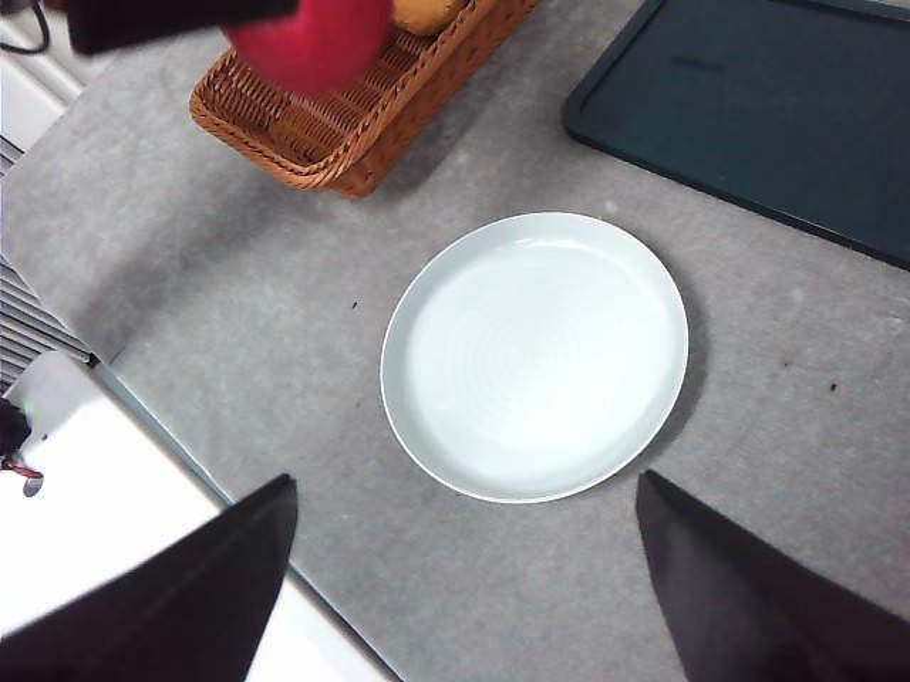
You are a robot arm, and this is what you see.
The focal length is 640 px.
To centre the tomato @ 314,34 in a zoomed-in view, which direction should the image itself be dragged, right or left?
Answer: Right
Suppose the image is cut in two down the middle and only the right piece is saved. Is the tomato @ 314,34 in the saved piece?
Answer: No
